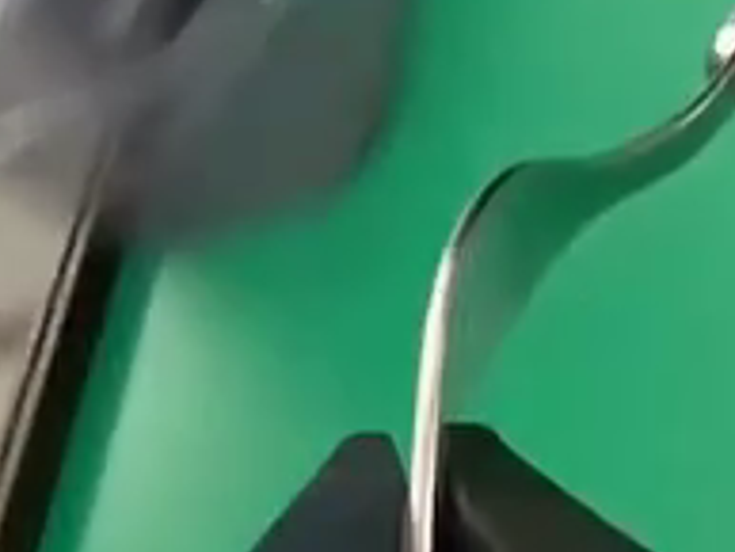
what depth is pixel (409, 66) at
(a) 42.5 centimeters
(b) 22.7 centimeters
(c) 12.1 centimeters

(a) 42.5 centimeters

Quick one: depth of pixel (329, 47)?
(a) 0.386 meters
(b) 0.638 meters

(a) 0.386 meters

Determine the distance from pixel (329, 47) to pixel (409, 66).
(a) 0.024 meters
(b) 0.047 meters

(b) 0.047 meters

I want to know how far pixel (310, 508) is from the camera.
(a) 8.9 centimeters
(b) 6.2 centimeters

(a) 8.9 centimeters

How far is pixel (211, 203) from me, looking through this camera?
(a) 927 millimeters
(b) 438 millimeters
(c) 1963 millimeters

(b) 438 millimeters

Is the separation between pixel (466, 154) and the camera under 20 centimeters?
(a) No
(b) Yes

(a) No

